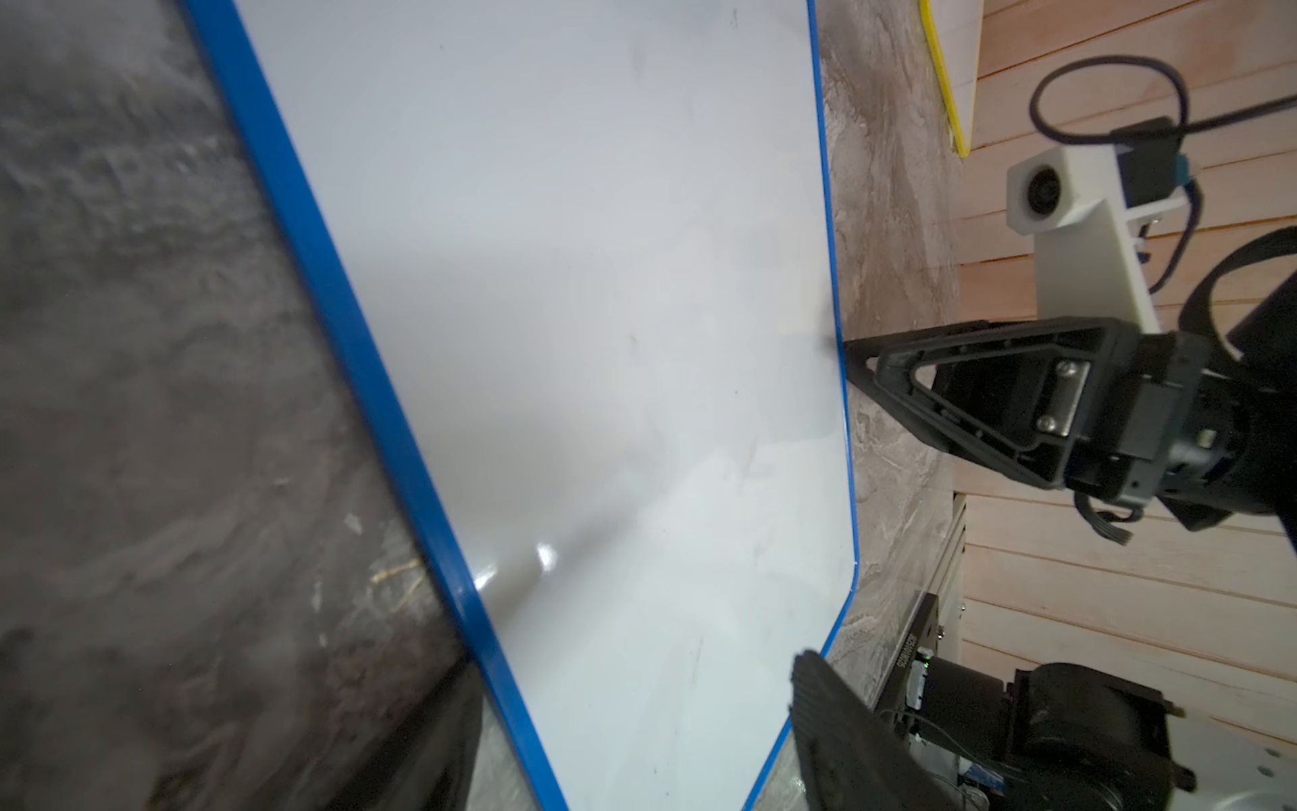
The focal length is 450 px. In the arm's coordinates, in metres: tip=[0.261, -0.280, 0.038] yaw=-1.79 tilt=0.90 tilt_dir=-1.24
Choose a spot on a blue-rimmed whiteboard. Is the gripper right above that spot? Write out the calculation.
Blue-rimmed whiteboard: pixel (547, 181)
Going straight down, the gripper lands at: (559, 627)
Gap right in the image ≈ -0.005 m
Gap up in the image ≈ 0.098 m
Image right, in the arm's axes = (cos(yaw), sin(yaw)) = (cos(-1.79), sin(-1.79)) = (-0.217, -0.976)
Image up, in the arm's axes = (-sin(yaw), cos(yaw)) = (0.976, -0.217)
Move = gap right * image right + gap up * image up = -0.005 * (-0.217, -0.976) + 0.098 * (0.976, -0.217) = (0.097, -0.016) m
Target = tip + move = (0.261, -0.280) + (0.097, -0.016) = (0.358, -0.296) m
Length of the move = sqrt(0.097^2 + (-0.016)^2) = 0.098 m
Lined up (within 0.02 m)? 0.098 >= 0.02, so no
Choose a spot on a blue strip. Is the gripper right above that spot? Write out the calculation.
Blue strip: pixel (402, 449)
Going straight down, the gripper lands at: (559, 627)
Gap right in the image ≈ -0.036 m
Gap up in the image ≈ 0.045 m
Image right, in the arm's axes = (cos(yaw), sin(yaw)) = (cos(-1.79), sin(-1.79)) = (-0.217, -0.976)
Image up, in the arm's axes = (-sin(yaw), cos(yaw)) = (0.976, -0.217)
Move = gap right * image right + gap up * image up = -0.036 * (-0.217, -0.976) + 0.045 * (0.976, -0.217) = (0.052, 0.025) m
Target = tip + move = (0.261, -0.280) + (0.052, 0.025) = (0.313, -0.255) m
Length of the move = sqrt(0.052^2 + 0.025^2) = 0.058 m
Lined up (within 0.02 m)? 0.058 >= 0.02, so no
